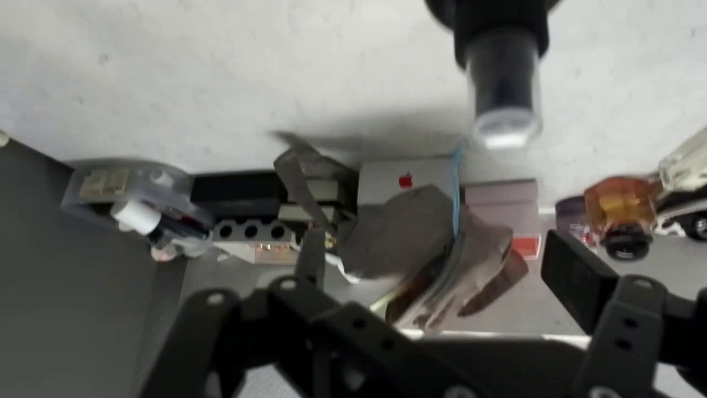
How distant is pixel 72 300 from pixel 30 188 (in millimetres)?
143

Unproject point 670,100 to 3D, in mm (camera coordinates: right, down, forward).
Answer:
(224, -71, 290)

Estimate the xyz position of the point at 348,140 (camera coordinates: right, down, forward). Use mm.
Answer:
(-7, -55, 371)

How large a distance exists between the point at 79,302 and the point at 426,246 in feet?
1.441

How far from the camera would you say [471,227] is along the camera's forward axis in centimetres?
33.5

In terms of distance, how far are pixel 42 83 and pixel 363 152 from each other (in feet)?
0.874

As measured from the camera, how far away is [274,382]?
552mm

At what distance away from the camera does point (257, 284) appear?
1.952 feet

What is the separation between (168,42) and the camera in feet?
0.863

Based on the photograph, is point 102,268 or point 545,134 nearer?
point 545,134

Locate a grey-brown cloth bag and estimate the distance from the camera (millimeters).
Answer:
(408, 232), 339 millimeters

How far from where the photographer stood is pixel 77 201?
0.444 m

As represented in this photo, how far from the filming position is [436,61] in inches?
10.48

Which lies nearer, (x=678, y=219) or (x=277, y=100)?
(x=277, y=100)

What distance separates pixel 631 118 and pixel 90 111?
1.456ft

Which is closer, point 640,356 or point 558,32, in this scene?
point 640,356

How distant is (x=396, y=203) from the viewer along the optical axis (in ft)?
1.173

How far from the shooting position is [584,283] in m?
0.131
